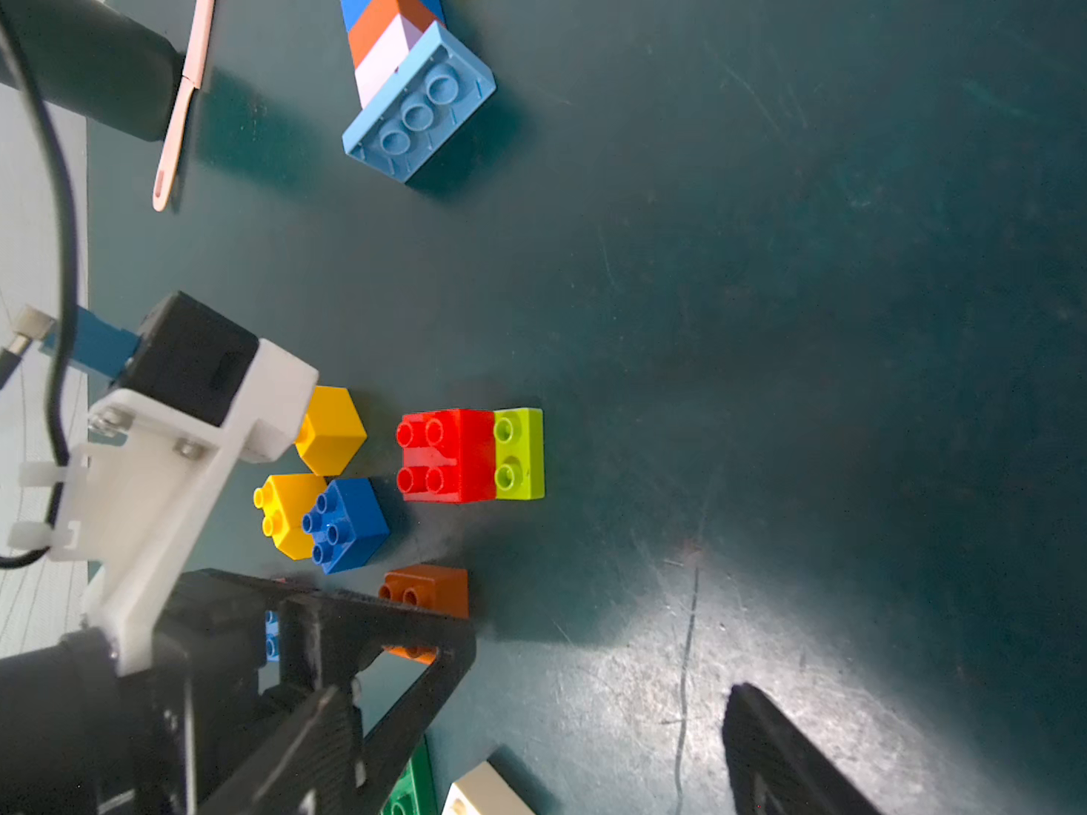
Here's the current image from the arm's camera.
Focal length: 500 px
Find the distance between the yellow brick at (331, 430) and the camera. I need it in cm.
24.5 centimeters
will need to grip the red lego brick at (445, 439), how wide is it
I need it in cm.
3.8 centimeters
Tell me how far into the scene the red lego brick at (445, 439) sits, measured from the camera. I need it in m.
0.187 meters
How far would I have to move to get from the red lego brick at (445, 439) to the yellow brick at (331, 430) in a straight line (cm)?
8.7 centimeters
